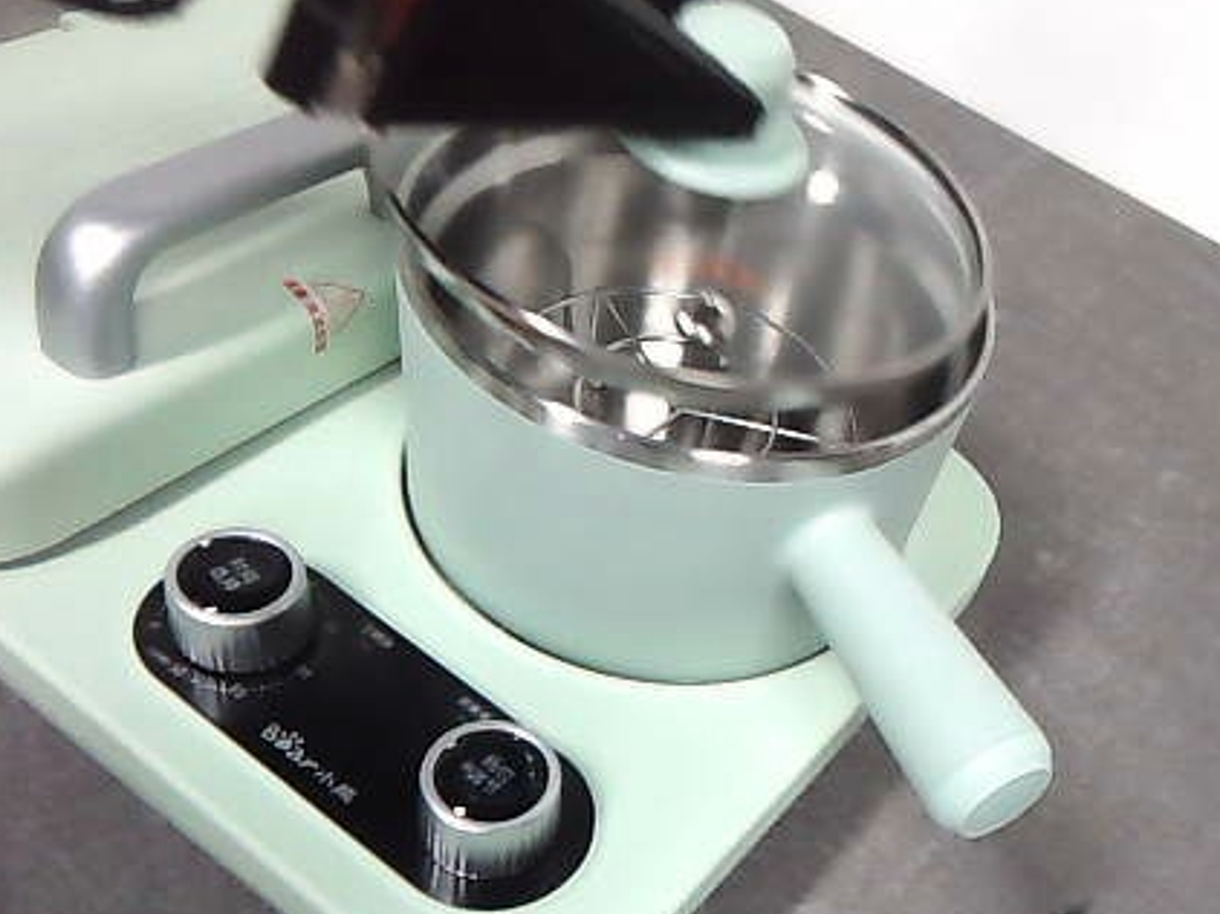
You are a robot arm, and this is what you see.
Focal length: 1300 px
Prompt: Give me the width of the handle at <972, 750>, please.
a) 45mm b) 27mm
Response: b

Prompt: How far is the handle at <972, 750> from the pot at <585, 423>?
a) 115mm b) 64mm
Response: a

Prompt: Distance of the handle at <972, 750> from the lens?
a) 556mm b) 284mm c) 146mm d) 74mm
Response: b

Prompt: Can u tell how long the handle at <972, 750> is
a) 87mm b) 58mm c) 132mm
Response: a

